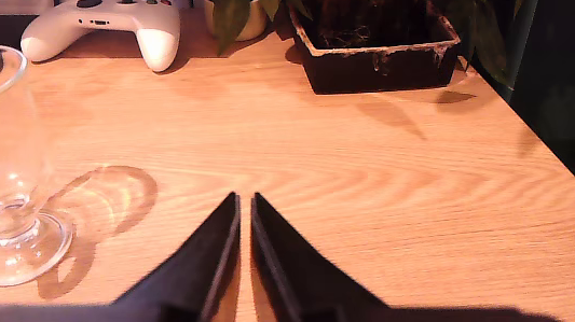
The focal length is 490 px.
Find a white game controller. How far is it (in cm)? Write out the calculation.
Position in the image: (151, 16)
Endpoints: (33, 20), (179, 33)
Apparent size = √((179 − 33)² + (33 − 20)²) = 147 px
True size ≈ 15.2 cm
Depth = focal length × true size ÷ apparent size = 490 × 15.2 ÷ 147 = 50.7 cm
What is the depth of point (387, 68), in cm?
40.6
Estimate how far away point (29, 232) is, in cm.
29.6
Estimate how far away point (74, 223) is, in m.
0.303
